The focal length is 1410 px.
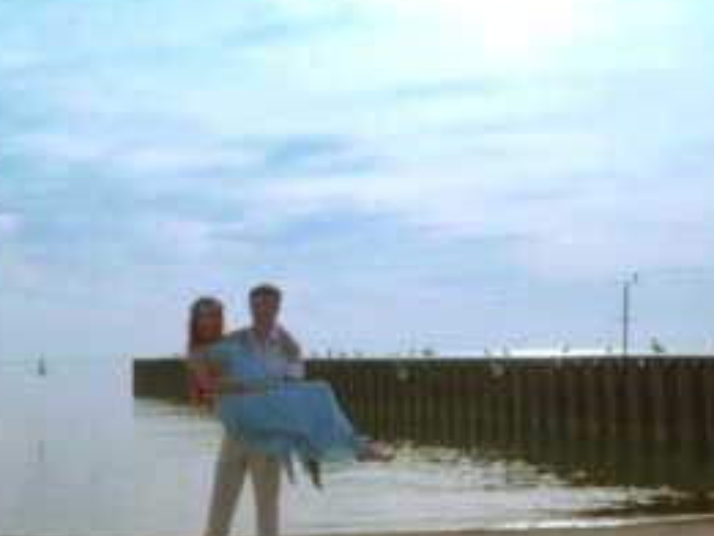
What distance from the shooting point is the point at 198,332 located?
26.4ft

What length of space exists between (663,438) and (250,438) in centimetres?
2701

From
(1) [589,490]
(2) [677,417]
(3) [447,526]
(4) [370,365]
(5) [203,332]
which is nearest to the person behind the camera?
(5) [203,332]

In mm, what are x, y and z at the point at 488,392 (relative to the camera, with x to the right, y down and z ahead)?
(4414, 4203, 47698)

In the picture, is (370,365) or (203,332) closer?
(203,332)

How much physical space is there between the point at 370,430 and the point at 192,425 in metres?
6.14

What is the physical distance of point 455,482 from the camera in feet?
81.4

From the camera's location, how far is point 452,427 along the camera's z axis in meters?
46.5

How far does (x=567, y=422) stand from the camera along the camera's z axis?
4037 centimetres

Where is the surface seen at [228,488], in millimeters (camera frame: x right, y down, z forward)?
(-739, 1267, 8081)

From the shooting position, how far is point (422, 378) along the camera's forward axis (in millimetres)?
54857

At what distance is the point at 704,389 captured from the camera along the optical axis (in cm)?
3268

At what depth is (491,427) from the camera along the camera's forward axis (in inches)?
1753

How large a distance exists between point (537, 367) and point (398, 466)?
15.3 m

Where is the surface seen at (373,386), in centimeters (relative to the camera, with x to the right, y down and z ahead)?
(70, 511, 6047)

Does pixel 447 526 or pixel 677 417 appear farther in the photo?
pixel 677 417

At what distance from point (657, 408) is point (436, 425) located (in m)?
14.6

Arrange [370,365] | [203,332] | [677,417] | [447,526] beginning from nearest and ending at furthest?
[203,332]
[447,526]
[677,417]
[370,365]

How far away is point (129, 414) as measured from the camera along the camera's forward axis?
197 feet

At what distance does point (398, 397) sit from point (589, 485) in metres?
33.5

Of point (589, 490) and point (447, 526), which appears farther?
point (589, 490)

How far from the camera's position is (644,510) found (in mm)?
19145

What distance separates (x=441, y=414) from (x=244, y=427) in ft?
142
